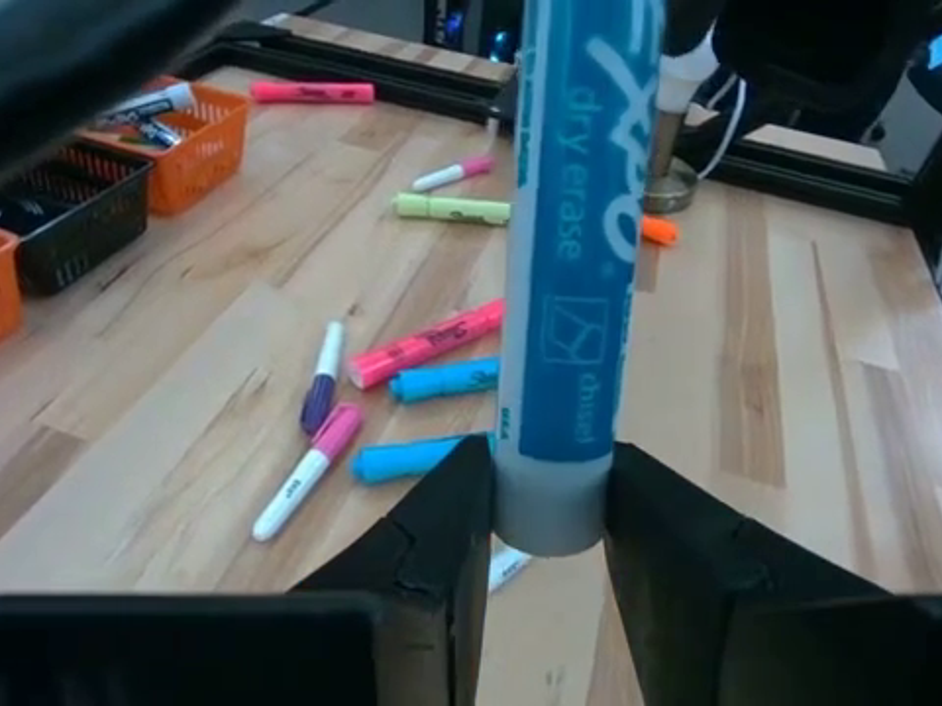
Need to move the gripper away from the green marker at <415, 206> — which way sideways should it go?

Right.

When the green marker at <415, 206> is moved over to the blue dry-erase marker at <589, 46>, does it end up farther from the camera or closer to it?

Closer.

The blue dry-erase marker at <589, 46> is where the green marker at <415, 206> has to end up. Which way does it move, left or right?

Right.

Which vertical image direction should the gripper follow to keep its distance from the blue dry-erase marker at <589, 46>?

Down.

